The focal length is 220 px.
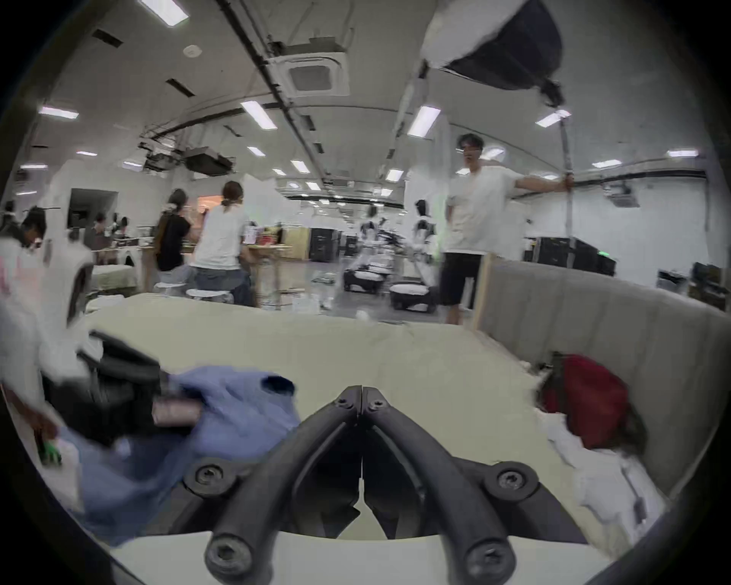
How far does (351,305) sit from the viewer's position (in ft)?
9.337

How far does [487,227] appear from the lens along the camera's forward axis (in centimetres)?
120.8

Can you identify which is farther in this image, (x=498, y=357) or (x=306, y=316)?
(x=306, y=316)

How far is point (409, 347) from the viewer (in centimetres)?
71.5

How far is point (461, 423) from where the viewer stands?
363mm

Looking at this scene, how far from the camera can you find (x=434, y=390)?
0.481 meters

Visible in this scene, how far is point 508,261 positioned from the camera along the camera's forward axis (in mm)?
768

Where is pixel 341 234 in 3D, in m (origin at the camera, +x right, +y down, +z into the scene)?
(-0.882, -2.076, 7.547)

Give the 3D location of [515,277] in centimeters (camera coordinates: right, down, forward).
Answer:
(57.1, -5.8, 70.1)

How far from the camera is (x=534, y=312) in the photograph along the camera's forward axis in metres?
0.578

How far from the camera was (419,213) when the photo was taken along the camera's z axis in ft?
9.141

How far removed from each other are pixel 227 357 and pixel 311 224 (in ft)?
25.225

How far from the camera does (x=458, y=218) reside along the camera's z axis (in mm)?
1358

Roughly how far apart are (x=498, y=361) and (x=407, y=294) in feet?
6.977

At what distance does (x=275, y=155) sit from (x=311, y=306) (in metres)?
6.783

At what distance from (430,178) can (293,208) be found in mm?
4908

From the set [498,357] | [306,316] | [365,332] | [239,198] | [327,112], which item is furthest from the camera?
[327,112]

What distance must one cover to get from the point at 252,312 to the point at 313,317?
0.285 meters

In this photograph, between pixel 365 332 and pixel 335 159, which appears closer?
pixel 365 332

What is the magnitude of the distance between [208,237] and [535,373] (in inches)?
74.04

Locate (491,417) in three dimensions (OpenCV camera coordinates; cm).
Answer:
(27.3, 27.1, 36.7)

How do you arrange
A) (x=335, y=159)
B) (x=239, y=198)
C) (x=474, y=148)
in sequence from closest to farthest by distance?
(x=474, y=148), (x=239, y=198), (x=335, y=159)

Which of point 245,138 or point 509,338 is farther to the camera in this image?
point 245,138
